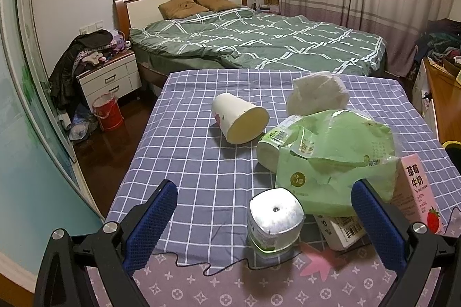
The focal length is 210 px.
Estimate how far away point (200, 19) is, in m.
1.930
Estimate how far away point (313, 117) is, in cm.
26.9
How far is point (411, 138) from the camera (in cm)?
37.5
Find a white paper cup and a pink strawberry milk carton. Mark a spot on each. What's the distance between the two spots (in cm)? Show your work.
White paper cup: pixel (238, 121), depth ≈ 32.9 cm
Pink strawberry milk carton: pixel (419, 194), depth ≈ 19.3 cm
Offset in the image plane ≈ 24.0 cm
Depth offset = 32.9 − 19.3 = 13.6 cm
Distance = √(offset in the image plane² + depth offset²) = √(24.0² + 13.6²) = 27.6 cm
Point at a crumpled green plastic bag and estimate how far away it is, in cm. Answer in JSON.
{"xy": [332, 163], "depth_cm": 22.3}
